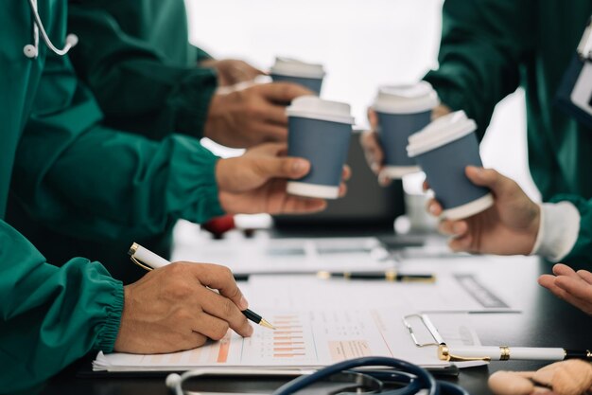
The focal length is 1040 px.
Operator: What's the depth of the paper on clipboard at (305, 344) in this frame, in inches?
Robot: 31.8 inches
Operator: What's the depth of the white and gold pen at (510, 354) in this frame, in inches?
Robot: 30.4 inches
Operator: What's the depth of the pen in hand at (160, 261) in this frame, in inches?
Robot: 33.3 inches
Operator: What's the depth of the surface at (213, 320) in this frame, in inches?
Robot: 31.7 inches
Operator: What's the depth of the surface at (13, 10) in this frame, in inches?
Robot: 35.1 inches
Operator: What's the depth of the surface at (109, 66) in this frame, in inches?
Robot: 48.8 inches
